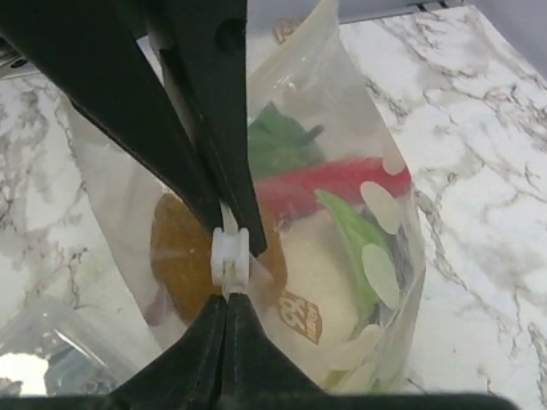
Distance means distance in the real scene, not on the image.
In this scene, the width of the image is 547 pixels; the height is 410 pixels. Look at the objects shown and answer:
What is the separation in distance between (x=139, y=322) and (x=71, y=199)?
0.142 metres

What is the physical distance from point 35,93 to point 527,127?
50.0 cm

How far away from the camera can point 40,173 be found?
18.61 inches

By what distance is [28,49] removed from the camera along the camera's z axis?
0.093 metres

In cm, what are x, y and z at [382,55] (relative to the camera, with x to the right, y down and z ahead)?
(12.0, -16.5, 59.3)

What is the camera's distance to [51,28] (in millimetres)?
92

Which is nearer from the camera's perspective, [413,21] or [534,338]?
[534,338]

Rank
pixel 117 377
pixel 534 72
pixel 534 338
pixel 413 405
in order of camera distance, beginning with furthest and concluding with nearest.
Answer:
pixel 534 72
pixel 534 338
pixel 117 377
pixel 413 405

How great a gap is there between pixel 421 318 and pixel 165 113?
0.318m

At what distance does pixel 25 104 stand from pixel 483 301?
0.469 metres

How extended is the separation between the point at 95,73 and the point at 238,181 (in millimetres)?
54

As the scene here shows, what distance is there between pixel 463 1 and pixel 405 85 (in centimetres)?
21.4

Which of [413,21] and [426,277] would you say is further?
[413,21]

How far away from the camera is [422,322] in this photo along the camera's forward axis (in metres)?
0.389

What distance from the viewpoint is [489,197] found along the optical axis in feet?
1.533

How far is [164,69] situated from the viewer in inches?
4.98

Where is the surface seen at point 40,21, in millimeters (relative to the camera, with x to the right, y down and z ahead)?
(-40, -31, 90)

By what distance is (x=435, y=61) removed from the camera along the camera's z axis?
58.8 centimetres

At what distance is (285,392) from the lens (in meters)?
0.078

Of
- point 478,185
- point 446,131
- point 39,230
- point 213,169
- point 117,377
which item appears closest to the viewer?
point 213,169

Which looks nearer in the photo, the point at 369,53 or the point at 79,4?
the point at 79,4

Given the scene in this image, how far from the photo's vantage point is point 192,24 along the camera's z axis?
0.110 m

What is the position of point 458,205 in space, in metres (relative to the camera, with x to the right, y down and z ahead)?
(0.160, 0.001, 0.461)
